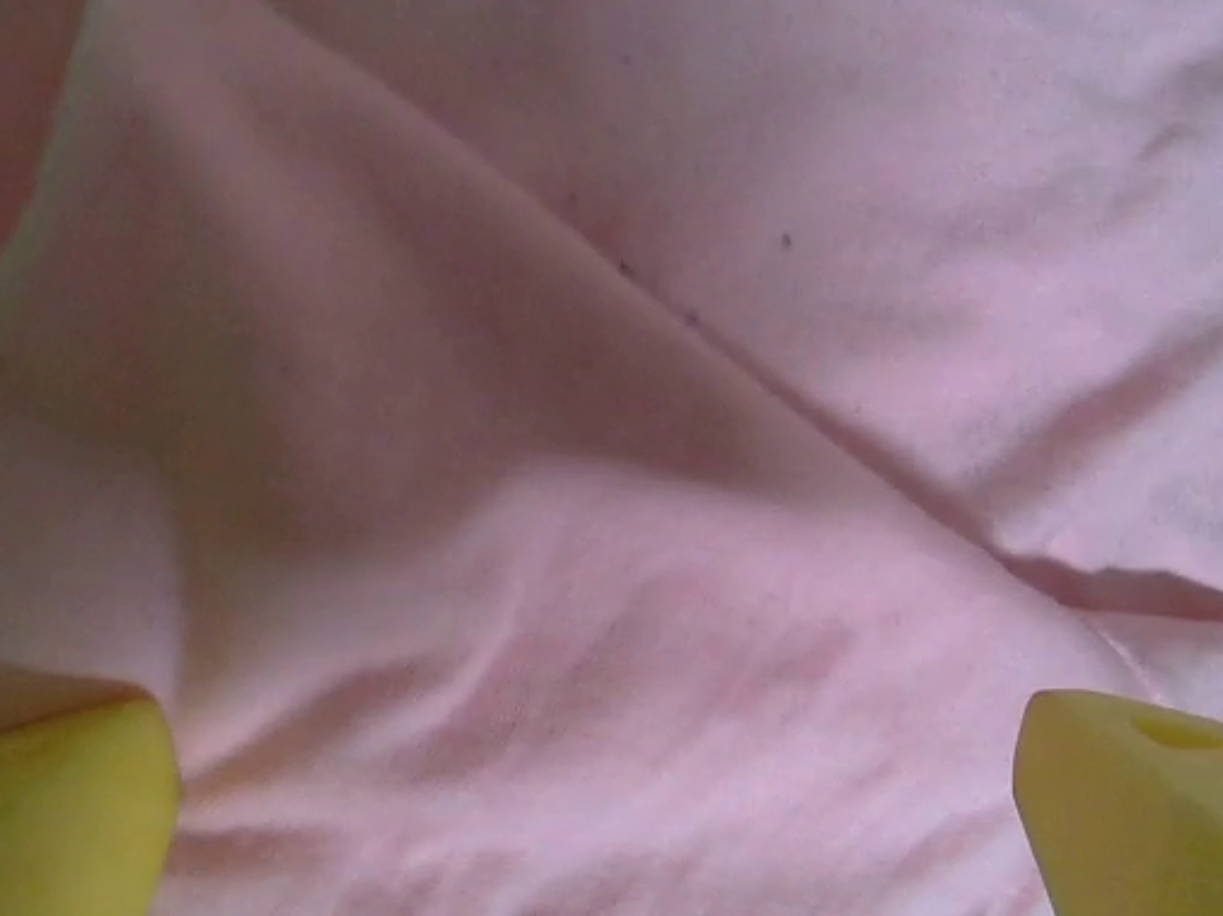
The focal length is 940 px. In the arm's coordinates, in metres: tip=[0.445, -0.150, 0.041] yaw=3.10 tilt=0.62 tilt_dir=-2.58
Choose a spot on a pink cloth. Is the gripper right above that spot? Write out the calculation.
Pink cloth: at (523, 593)
Where the gripper would land: (494, 660)
Offset right in the image ~ 0.005 m
Offset up in the image ~ 0.007 m
Image right, in the arm's axes = (cos(yaw), sin(yaw)) = (cos(3.10), sin(3.10)) = (-0.999, 0.042)
Image up, in the arm's axes = (-sin(yaw), cos(yaw)) = (-0.042, -0.999)
Move = offset right * image right + offset up * image up = 0.005 * (-0.999, 0.042) + 0.007 * (-0.042, -0.999) = (-0.005, -0.007) m
Target = tip + move = (0.445, -0.150) + (-0.005, -0.007) = (0.440, -0.157) m
Length of the move = sqrt((-0.005)**2 + (-0.007)**2) = 0.009 m
Lined up (within 0.02 m)? 0.009 < 0.02, so yes
